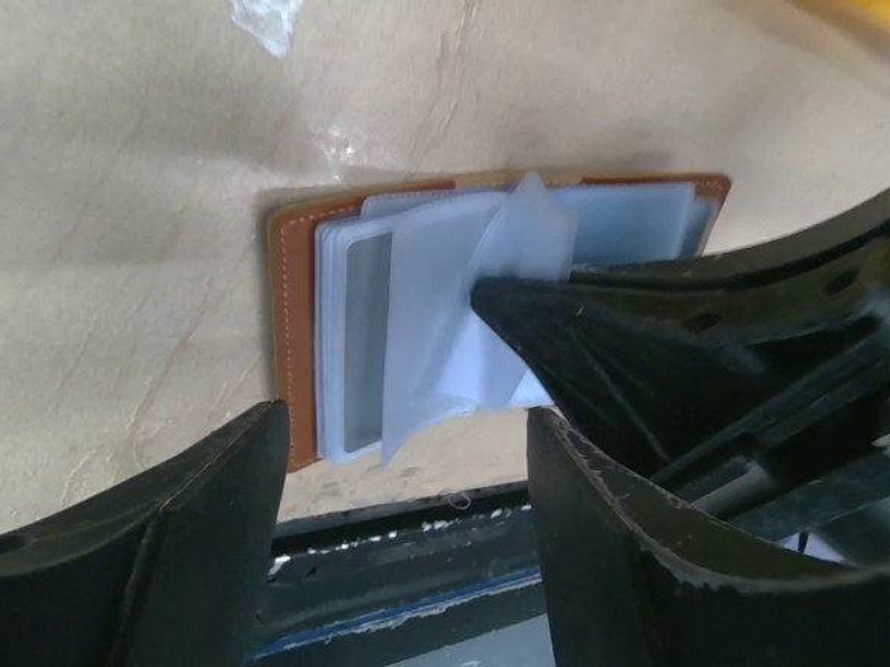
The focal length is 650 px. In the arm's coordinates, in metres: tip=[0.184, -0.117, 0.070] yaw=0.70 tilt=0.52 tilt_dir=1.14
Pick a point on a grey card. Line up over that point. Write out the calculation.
Grey card: pixel (368, 338)
Going straight down, the gripper lands at: (322, 291)
Gap right in the picture ≈ 0.013 m
Gap up in the picture ≈ -0.020 m
Picture right, in the arm's axes = (cos(yaw), sin(yaw)) = (cos(0.70), sin(0.70)) = (0.765, 0.644)
Picture up, in the arm's axes = (-sin(yaw), cos(yaw)) = (-0.644, 0.765)
Move = gap right × picture right + gap up × picture up = 0.013 × (0.765, 0.644) + (-0.020) × (-0.644, 0.765) = (0.023, -0.007) m
Goal = tip + move = (0.184, -0.117) + (0.023, -0.007) = (0.207, -0.124) m
Distance to move = √(0.023² + (-0.007)²) = 0.024 m
Lined up before the move (within 0.02 m)? 0.024 ≥ 0.02, so no
